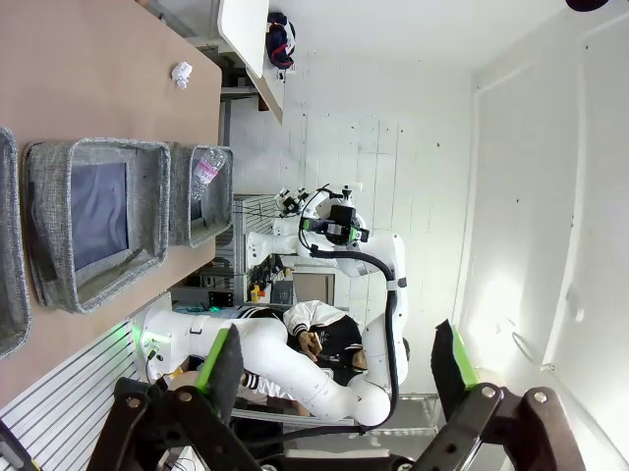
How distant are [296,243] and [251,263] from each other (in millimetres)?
291

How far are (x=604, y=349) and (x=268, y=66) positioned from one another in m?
2.763

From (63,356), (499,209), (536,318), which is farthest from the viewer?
(499,209)

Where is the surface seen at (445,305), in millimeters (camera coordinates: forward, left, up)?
(3521, -1344, -677)

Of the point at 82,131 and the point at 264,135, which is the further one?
the point at 264,135

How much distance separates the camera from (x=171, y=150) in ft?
2.226

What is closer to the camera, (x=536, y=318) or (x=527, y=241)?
(x=536, y=318)

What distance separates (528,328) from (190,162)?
7.846 feet

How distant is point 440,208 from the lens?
10.988 feet

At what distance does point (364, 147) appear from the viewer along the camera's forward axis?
3.325 meters

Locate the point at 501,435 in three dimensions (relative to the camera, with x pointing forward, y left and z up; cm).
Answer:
(9.0, -5.8, -6.1)

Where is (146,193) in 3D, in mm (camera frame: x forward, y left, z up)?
(609, 316, 88)

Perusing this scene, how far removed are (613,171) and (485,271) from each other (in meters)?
1.743

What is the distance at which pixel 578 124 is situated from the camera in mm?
1602

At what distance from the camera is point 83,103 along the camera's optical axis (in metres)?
0.430

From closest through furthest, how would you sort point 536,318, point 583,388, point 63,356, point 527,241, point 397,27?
1. point 63,356
2. point 583,388
3. point 536,318
4. point 527,241
5. point 397,27

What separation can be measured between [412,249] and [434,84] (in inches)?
65.56

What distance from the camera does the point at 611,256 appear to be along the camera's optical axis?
4.482 feet

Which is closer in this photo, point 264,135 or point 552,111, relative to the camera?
point 552,111

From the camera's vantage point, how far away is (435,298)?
351.4cm

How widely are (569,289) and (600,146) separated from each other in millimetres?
848

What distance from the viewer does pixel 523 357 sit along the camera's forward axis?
7.053 feet

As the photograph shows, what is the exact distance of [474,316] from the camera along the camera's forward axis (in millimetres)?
3123
